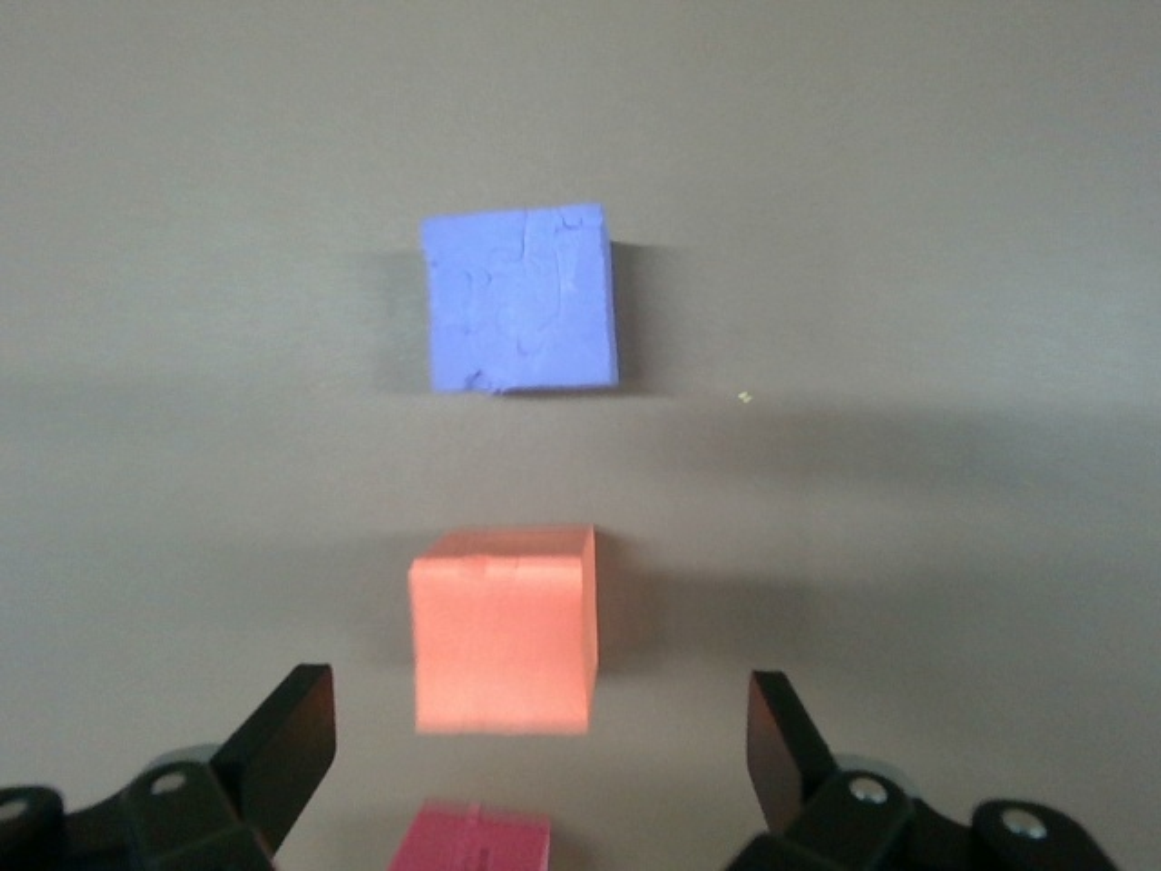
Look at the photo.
Does the purple-blue cube at column 517, row 280 exceed the width that fits between gripper fingers opened to 3 centimeters? Return JSON. -> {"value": true}
On the screen, to get to the orange block at column 501, row 597, which vertical direction does the purple-blue cube at column 517, row 280 need to take? Return JSON. -> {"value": "down"}
